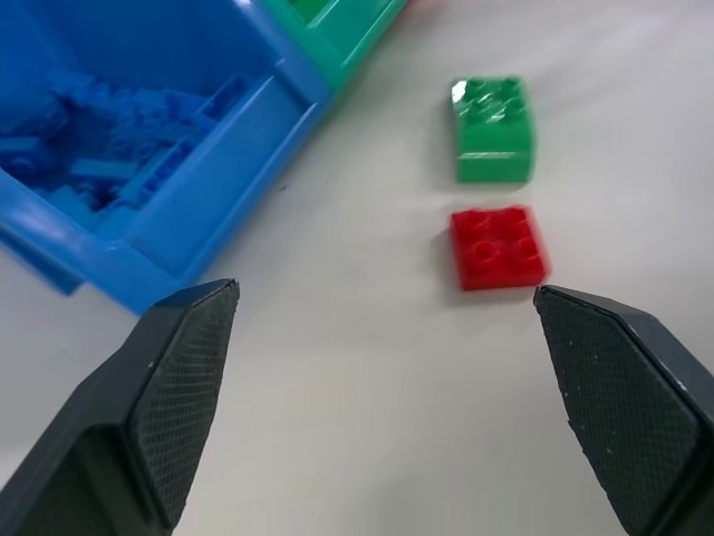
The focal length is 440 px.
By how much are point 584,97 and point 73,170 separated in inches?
10.37

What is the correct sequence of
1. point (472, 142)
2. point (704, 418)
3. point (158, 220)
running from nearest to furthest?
point (704, 418) < point (158, 220) < point (472, 142)

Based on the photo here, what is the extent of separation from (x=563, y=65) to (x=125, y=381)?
265 millimetres

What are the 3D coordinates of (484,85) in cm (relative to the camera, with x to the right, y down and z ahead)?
(6.1, -8.7, 20.7)

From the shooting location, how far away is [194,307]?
78 millimetres

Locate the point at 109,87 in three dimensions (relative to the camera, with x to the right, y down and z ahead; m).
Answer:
(-0.136, -0.100, 0.240)

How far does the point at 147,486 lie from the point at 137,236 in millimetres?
101

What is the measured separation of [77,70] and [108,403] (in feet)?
0.810

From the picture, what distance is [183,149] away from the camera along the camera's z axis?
18.9 cm

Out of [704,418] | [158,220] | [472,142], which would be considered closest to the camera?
[704,418]

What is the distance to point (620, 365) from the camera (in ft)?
0.236

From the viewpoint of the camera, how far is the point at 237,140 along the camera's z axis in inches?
6.67

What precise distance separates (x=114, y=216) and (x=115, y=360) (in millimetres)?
134

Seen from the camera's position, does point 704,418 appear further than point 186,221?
No

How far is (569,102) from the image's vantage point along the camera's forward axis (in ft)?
0.737

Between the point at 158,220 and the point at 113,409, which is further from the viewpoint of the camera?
the point at 158,220

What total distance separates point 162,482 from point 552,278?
0.151 metres

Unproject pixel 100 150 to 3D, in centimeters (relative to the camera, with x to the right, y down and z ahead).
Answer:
(-13.4, -6.2, 22.9)

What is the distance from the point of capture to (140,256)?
0.143m

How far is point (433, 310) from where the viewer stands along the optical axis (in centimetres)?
16.7

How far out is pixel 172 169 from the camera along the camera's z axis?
18.2 cm

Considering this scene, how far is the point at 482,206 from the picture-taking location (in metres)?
0.194

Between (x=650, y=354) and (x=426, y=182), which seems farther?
(x=426, y=182)
